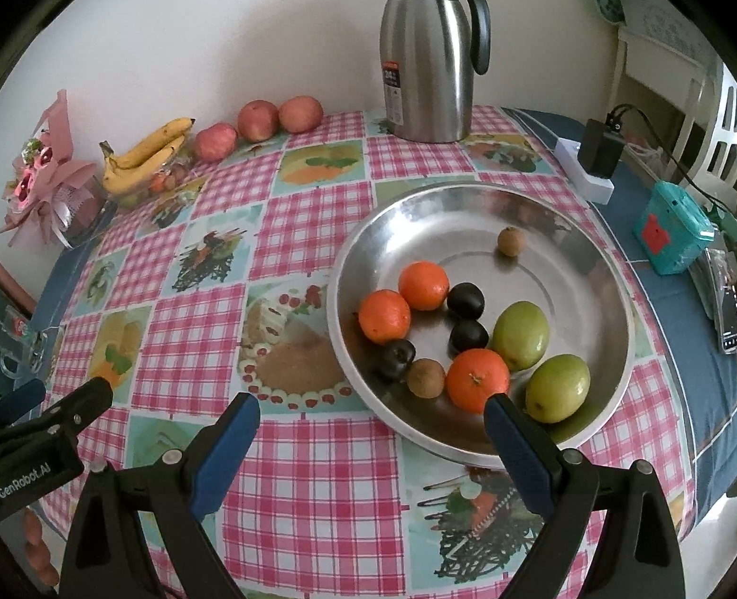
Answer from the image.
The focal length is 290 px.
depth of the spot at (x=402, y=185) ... 29.9 cm
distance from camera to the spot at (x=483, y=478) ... 14.3 cm
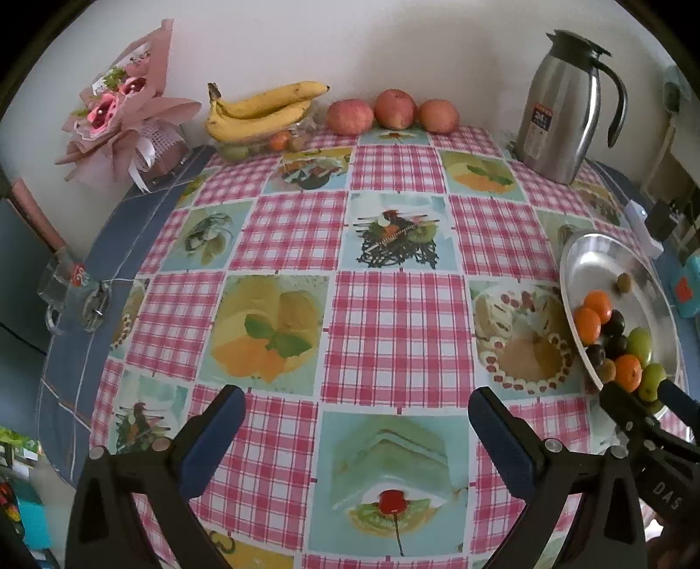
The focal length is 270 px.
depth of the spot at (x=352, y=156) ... 34.9 cm
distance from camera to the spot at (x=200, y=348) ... 22.6 cm
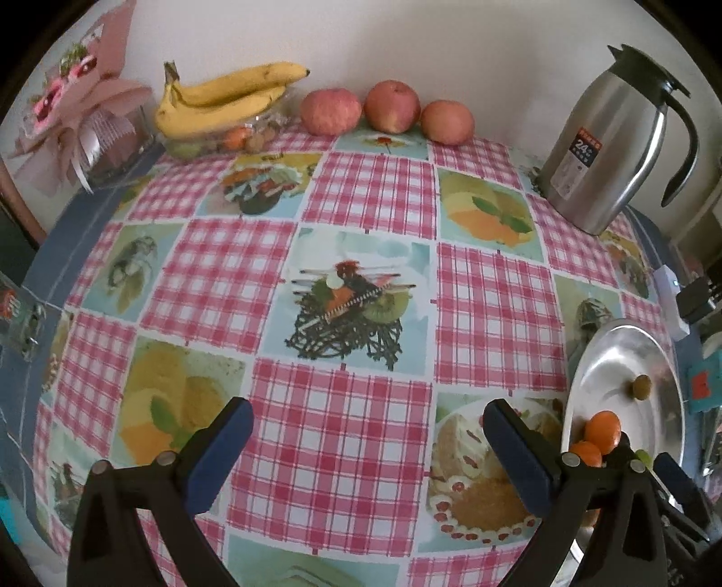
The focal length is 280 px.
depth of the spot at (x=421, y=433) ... 16.6 cm
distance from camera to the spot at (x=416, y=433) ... 16.6 cm
